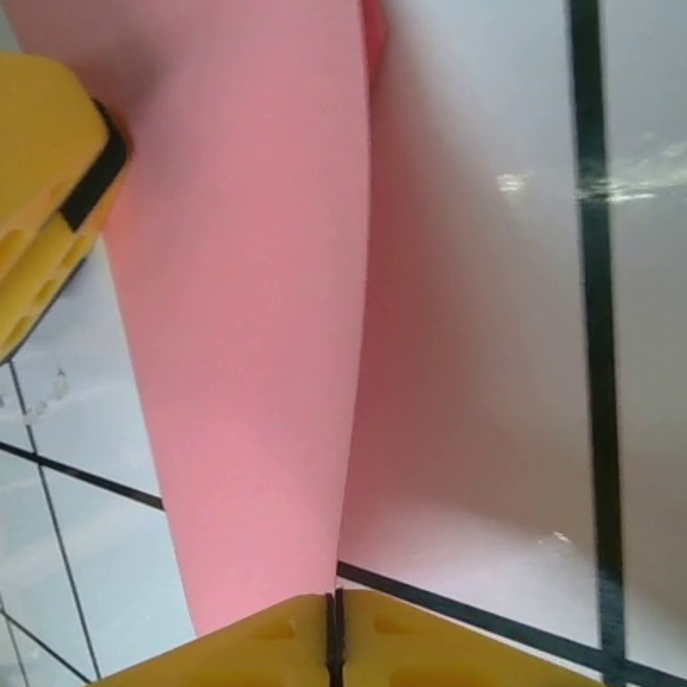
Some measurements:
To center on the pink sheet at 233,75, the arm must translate left.
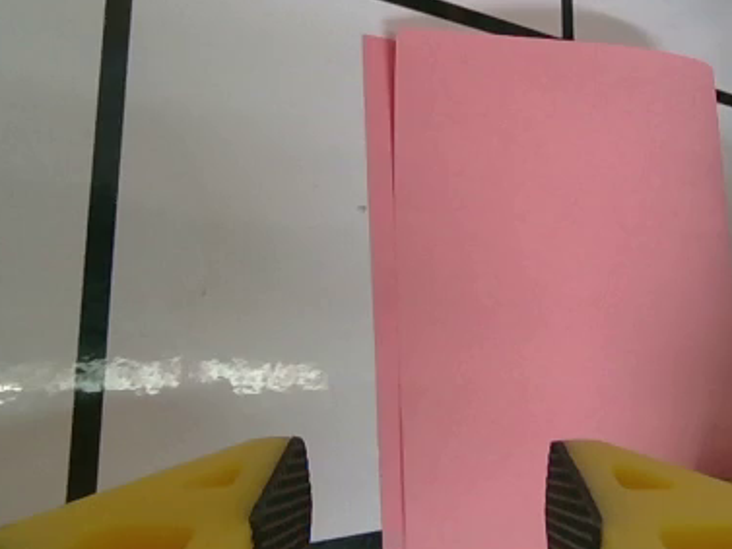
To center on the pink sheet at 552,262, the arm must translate right.
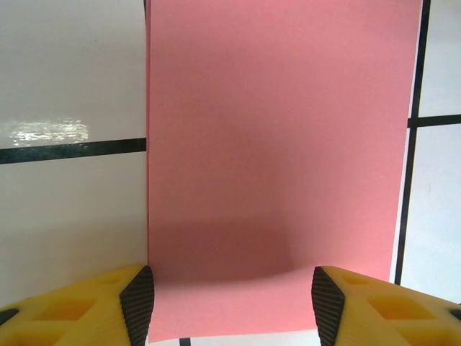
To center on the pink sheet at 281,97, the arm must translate right.
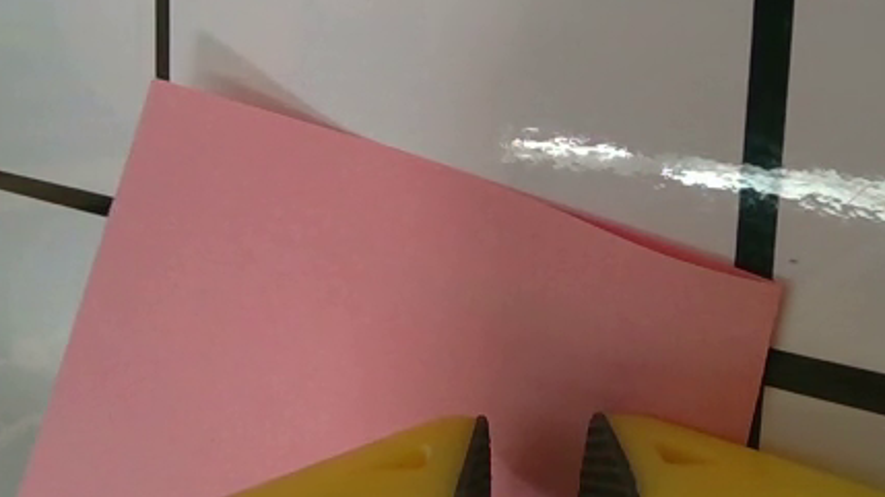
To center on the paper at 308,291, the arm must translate left.
